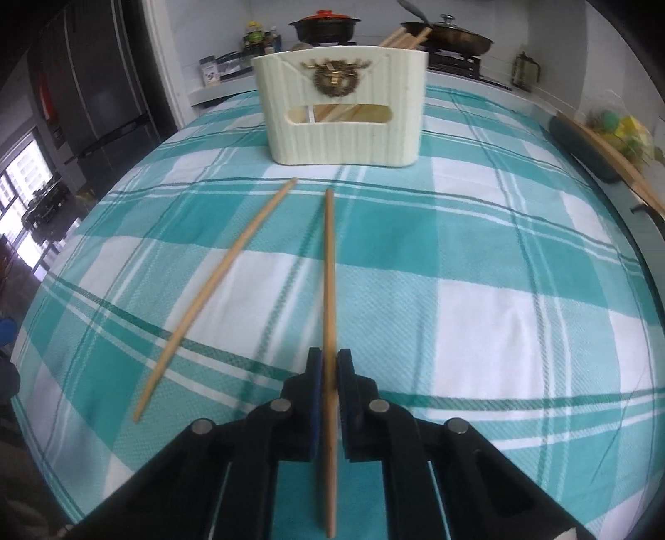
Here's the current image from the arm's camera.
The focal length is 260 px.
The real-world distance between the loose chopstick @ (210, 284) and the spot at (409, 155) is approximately 8 inches.
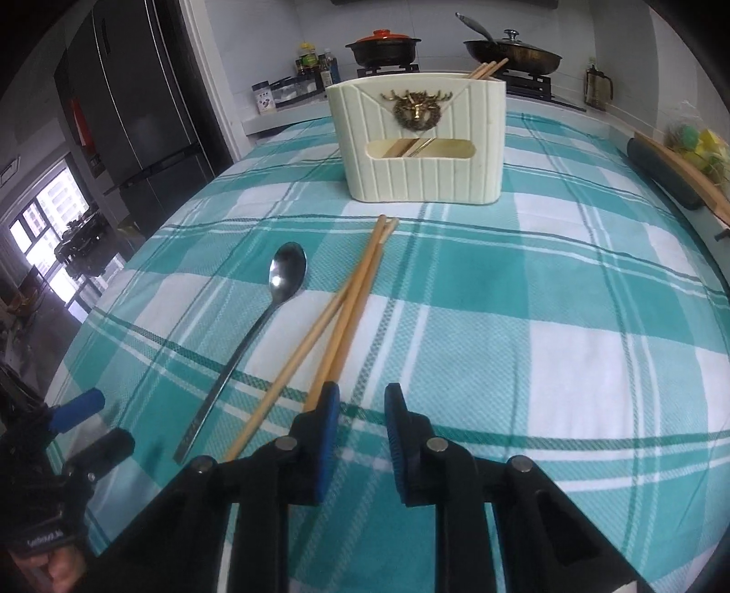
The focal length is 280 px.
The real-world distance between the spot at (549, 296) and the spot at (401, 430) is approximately 6 inches.
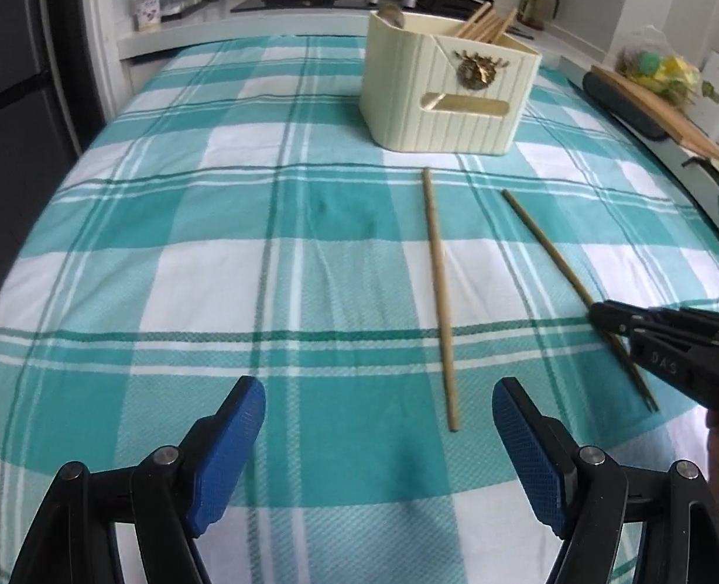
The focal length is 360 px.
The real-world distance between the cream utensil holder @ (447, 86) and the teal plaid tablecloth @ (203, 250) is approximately 10 inches.
